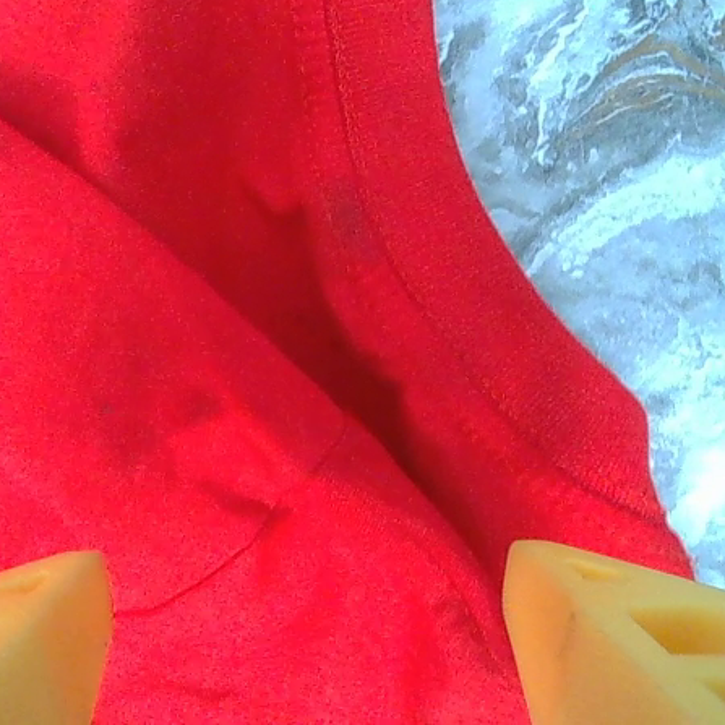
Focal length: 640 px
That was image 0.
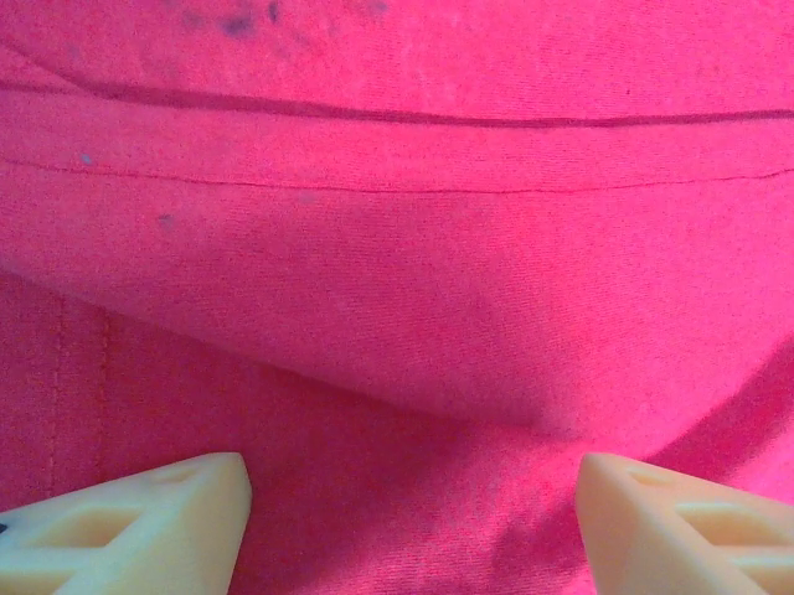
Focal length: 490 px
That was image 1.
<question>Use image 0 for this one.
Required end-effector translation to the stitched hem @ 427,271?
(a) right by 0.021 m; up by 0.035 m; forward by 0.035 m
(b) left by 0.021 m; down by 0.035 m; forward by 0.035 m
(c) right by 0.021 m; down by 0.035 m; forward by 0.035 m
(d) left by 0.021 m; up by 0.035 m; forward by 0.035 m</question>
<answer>(a) right by 0.021 m; up by 0.035 m; forward by 0.035 m</answer>
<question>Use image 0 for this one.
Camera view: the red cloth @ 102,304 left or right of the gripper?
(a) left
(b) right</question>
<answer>(a) left</answer>
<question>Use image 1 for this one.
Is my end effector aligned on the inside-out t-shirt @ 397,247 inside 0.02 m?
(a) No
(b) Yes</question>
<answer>(a) No</answer>
